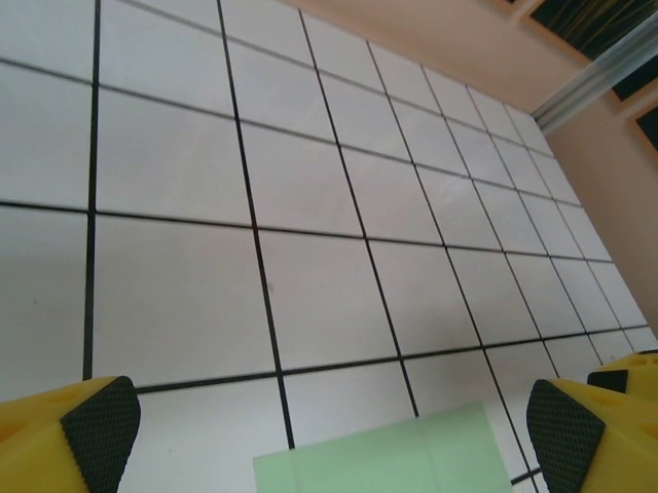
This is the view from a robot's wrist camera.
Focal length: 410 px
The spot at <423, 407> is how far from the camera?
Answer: Approximately 28.7 centimeters.
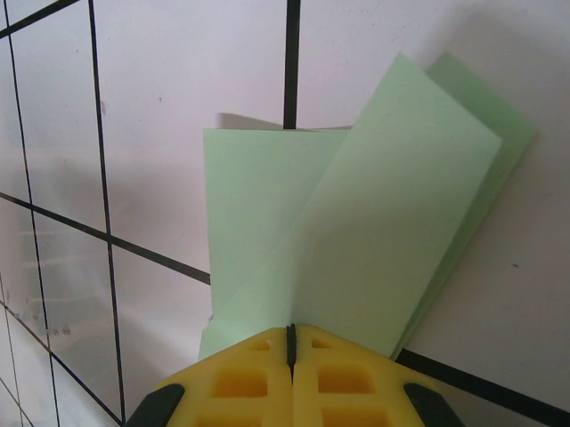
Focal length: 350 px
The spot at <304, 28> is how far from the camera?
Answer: Approximately 7.9 centimeters.
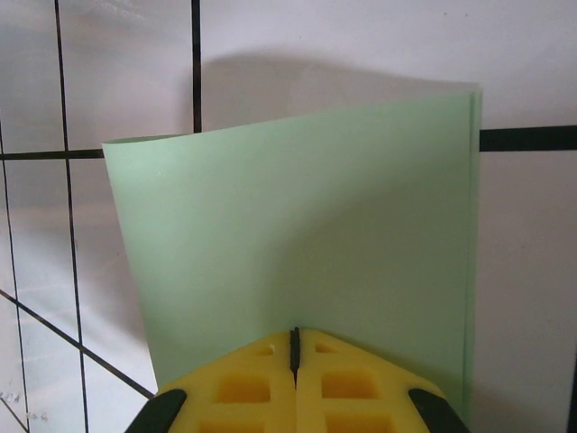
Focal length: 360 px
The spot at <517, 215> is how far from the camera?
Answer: Approximately 6.3 centimeters.
